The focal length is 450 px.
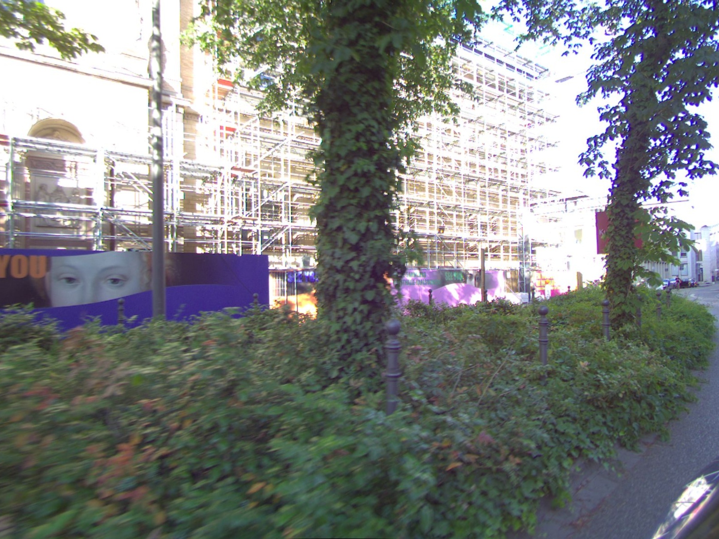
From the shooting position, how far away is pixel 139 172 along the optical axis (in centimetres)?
1766

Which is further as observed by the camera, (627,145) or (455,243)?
(455,243)

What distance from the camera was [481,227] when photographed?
3449 centimetres

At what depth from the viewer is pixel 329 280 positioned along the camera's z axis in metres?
3.86

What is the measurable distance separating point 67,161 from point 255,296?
13.2 meters

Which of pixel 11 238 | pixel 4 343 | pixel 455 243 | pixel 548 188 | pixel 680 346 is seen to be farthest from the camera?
pixel 548 188

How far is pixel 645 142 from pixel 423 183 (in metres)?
23.3

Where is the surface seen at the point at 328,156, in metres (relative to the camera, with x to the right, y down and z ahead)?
(-0.27, -0.94, 3.82)

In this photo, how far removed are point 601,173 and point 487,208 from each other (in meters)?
24.4

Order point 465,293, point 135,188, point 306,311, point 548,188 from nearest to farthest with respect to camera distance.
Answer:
1. point 306,311
2. point 135,188
3. point 465,293
4. point 548,188

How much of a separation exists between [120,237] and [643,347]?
1622 centimetres

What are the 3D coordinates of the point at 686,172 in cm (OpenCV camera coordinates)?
(489, -140, 688)

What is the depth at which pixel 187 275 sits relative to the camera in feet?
27.9

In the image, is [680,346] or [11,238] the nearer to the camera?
[680,346]

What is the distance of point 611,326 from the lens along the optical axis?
23.7 ft

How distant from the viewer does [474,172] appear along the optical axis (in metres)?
29.6

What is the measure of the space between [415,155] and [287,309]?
1668 millimetres

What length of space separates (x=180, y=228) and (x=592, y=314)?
1705 centimetres

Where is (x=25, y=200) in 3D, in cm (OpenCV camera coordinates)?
(-1070, -213, 1384)

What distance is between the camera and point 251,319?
7.44m

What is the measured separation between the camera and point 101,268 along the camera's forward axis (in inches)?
300

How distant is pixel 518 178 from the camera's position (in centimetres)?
3103

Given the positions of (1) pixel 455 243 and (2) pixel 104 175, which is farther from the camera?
(1) pixel 455 243
